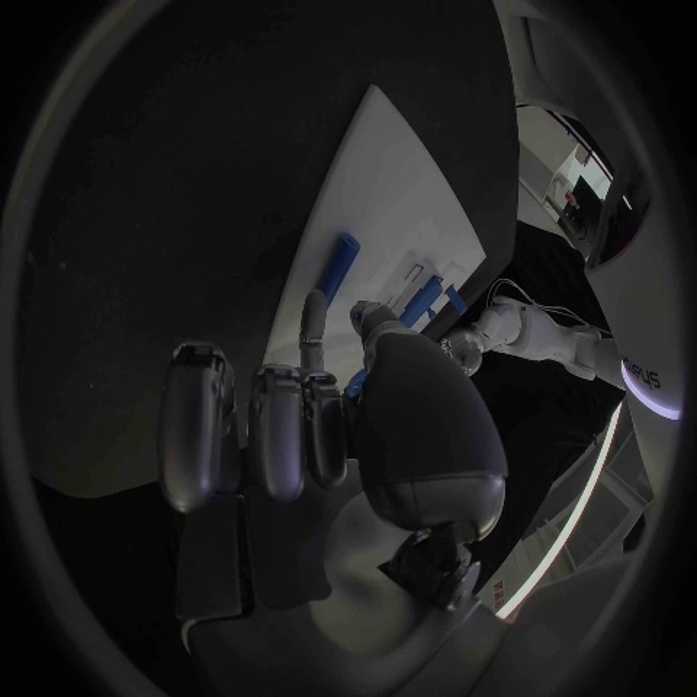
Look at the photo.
Report the depth value at pixel (215, 296). [centimeters] Roughly is fine.
=> 11 cm
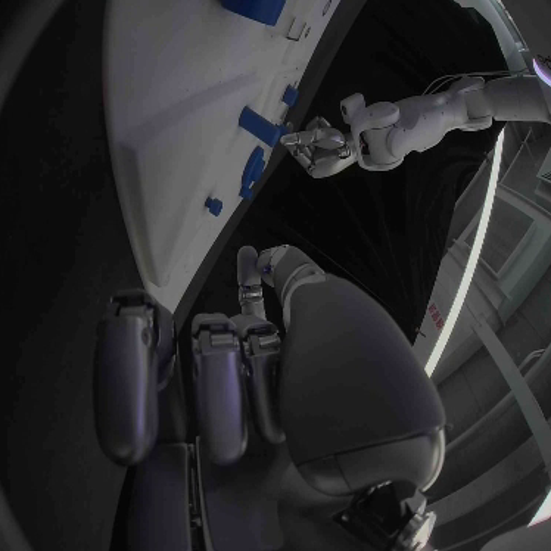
Report the depth value at the task board at (171, 134). [centimeters] Roughly is fine.
=> 8 cm
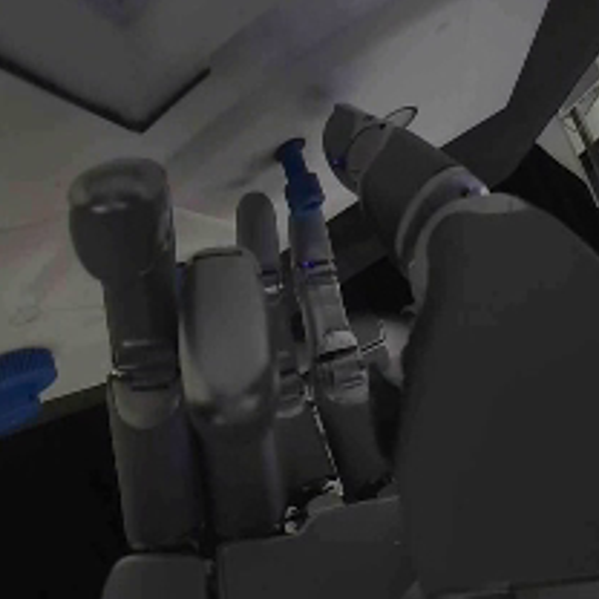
Report the depth value at pixel (240, 162). [centimeters] Roughly is fine.
=> 13 cm
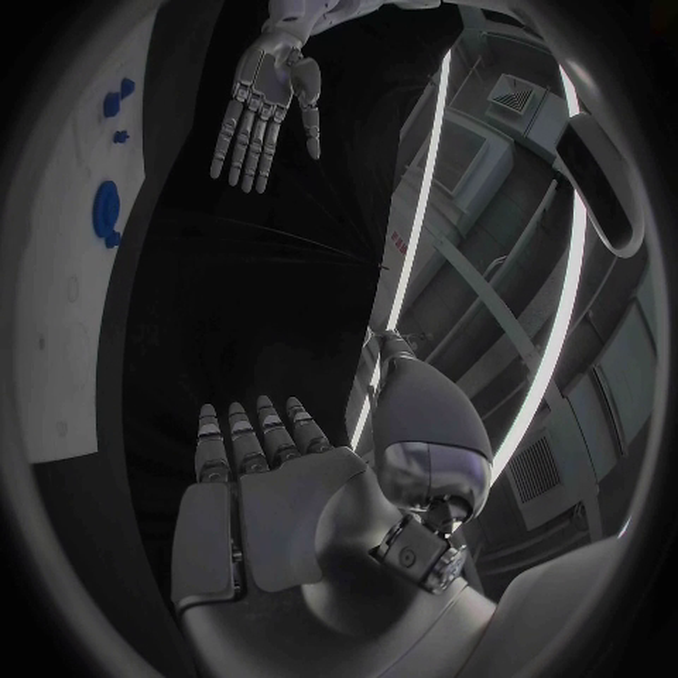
Report the depth value at pixel (437, 222). [centimeters] Roughly is fine.
=> 185 cm
